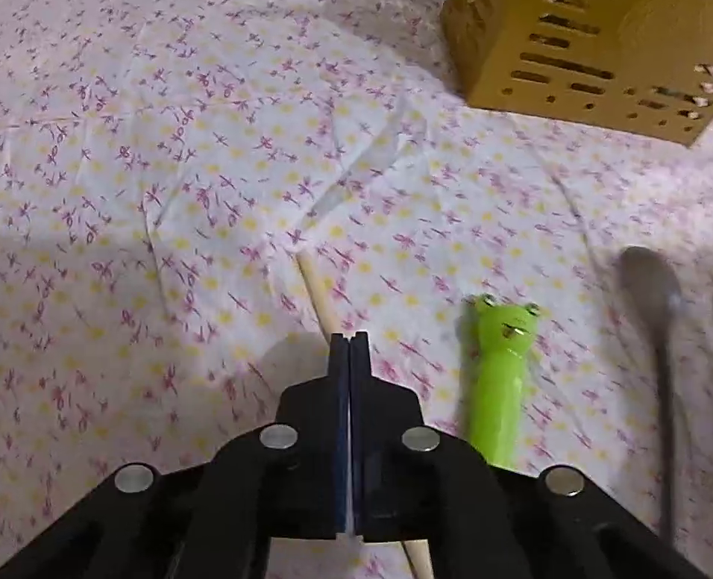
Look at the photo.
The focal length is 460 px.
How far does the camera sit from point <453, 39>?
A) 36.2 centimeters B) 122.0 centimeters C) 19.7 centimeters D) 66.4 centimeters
C)
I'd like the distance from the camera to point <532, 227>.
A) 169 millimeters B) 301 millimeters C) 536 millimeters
A)
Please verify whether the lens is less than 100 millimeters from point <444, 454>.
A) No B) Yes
B)
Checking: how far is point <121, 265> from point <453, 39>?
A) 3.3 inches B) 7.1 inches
B)
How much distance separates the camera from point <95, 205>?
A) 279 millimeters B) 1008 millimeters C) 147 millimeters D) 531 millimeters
C)
